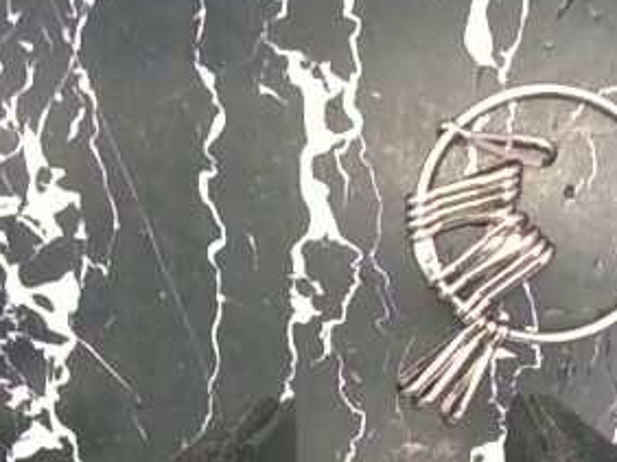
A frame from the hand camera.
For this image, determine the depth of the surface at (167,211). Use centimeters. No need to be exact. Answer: Roughly 30 centimeters from the viewpoint.
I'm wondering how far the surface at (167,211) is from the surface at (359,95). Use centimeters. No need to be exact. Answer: My estimate is 8 centimeters.
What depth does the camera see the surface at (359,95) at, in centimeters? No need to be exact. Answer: The surface at (359,95) sits about 29 centimeters away.
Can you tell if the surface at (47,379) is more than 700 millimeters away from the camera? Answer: No.
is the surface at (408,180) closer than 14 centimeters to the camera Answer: No.
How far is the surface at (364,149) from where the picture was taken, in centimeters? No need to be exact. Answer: 29 centimeters from the camera.
